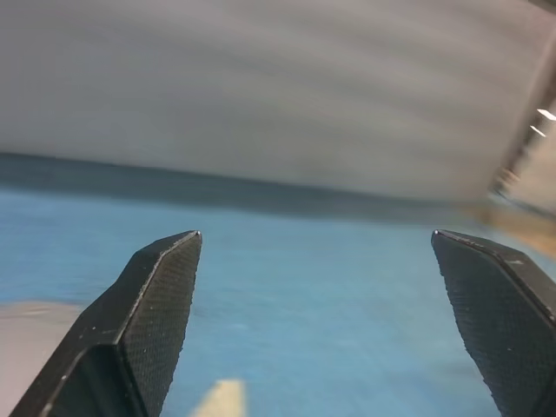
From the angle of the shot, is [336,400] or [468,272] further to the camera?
[336,400]

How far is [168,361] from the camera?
7.9 centimetres

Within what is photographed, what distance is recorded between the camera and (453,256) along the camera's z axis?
91 millimetres

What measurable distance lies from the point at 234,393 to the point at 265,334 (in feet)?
0.198

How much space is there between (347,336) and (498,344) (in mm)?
206

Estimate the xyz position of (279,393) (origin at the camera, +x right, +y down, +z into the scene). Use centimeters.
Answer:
(0.1, 10.8, 20.0)

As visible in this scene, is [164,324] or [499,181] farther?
[499,181]

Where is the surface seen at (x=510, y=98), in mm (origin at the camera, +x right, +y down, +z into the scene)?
(551, -265, 795)

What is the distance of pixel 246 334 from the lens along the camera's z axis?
243 millimetres

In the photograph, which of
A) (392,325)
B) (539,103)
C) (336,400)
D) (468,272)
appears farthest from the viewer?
(539,103)

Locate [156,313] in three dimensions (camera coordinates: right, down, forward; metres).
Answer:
(-0.026, 0.022, 0.073)

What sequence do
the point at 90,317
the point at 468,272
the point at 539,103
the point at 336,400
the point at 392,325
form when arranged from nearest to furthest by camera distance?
the point at 90,317 → the point at 468,272 → the point at 336,400 → the point at 392,325 → the point at 539,103

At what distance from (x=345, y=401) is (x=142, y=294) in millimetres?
181

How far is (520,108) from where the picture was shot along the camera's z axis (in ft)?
2.678

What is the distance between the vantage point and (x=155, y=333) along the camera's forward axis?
0.236 ft

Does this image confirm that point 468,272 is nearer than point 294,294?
Yes

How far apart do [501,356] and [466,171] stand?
89.3cm

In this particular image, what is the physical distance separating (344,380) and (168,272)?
184mm

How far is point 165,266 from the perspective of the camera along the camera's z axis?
78 mm

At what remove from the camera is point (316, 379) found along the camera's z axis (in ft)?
0.710

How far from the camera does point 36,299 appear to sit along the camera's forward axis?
9.12 inches

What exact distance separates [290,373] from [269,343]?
2.8 centimetres

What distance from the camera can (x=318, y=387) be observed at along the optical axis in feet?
0.690
